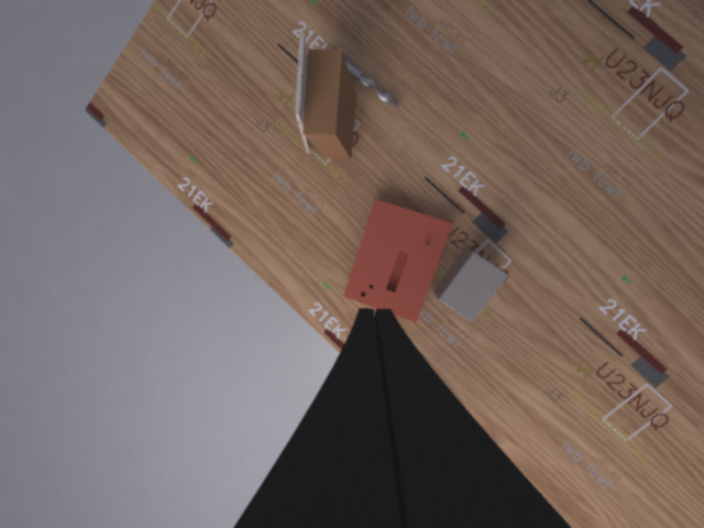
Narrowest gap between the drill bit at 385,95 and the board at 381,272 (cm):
11.7cm
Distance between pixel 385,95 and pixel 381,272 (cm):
22.9cm
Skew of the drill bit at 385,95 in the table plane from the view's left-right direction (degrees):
41 degrees
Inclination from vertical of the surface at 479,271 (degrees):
90 degrees
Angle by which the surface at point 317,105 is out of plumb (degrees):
90 degrees
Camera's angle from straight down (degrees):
10 degrees
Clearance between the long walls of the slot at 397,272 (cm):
1.3cm
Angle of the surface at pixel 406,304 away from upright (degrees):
90 degrees
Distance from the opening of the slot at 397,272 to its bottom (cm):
1.1cm
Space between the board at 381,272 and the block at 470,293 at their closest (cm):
0.9cm
